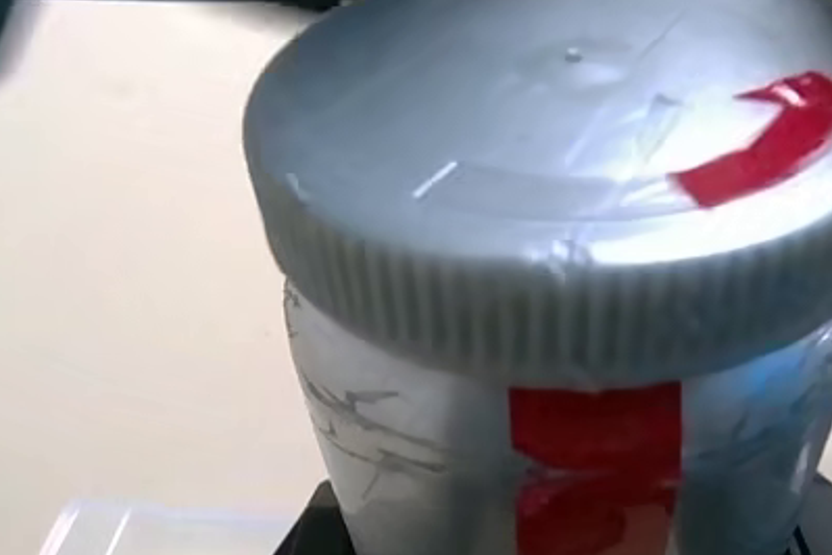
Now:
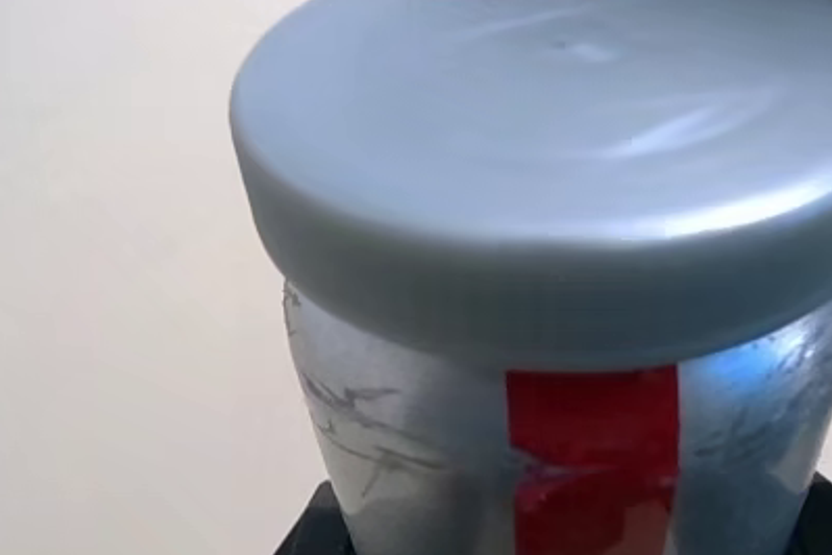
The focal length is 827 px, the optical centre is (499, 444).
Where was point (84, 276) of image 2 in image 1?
out of view
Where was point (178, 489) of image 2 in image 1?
out of view
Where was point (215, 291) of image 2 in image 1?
out of view
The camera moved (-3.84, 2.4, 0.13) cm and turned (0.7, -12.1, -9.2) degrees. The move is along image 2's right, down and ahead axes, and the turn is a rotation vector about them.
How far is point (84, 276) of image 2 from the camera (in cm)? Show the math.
Match in image 1: out of view, so can't triangulate
Depth by eye: about 35.6 cm
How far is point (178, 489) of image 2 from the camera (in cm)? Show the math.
Match in image 1: out of view, so can't triangulate
Depth by eye: about 27.8 cm
